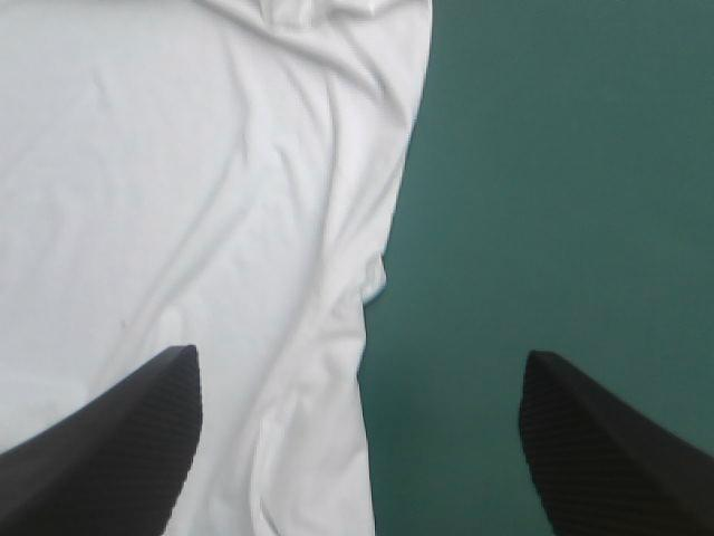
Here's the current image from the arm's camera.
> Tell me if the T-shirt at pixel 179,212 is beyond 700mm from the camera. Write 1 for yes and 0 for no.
0
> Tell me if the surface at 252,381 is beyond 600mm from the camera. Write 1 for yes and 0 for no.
0
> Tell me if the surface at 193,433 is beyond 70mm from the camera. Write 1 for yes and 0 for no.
1
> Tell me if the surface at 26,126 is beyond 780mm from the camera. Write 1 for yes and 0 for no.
0
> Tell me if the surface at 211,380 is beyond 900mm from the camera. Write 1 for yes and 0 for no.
0
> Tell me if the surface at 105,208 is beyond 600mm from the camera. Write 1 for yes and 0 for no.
0
